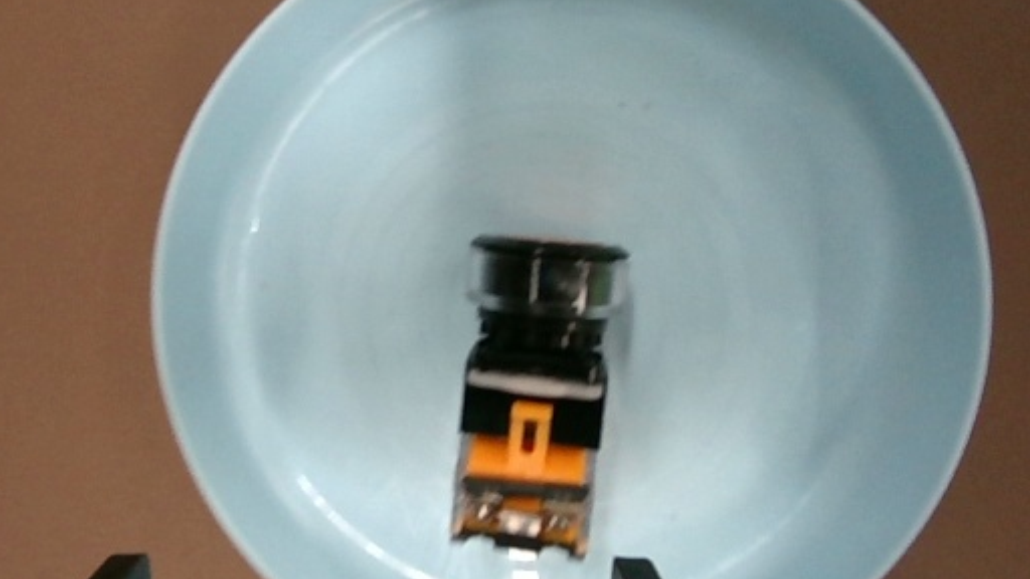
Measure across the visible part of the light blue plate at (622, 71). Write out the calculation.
True size: about 18.3 cm
Edges: (174, 420), (967, 172)
Apparent size = sqrt((967 - 174)^2 + (420 - 172)^2) = 831 px
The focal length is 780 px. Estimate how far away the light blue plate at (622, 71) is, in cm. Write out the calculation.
Depth = focal length * true size / apparent size = 780 * 18.3 / 831 = 17.2 cm
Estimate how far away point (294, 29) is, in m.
0.178
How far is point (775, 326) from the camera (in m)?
0.178
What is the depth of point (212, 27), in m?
0.199
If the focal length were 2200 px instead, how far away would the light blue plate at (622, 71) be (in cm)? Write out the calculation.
Depth = focal length * true size / apparent size = 2200 * 18.3 / 831 = 48.4 cm
